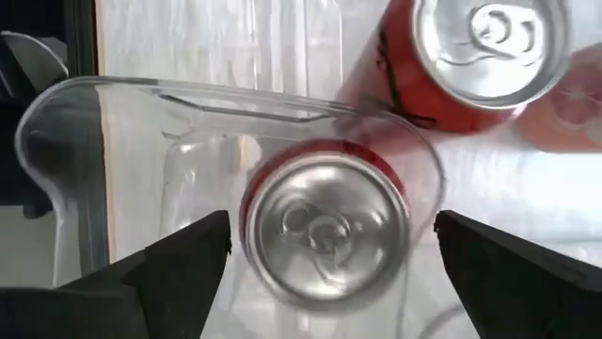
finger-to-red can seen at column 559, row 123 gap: 0.170 meters
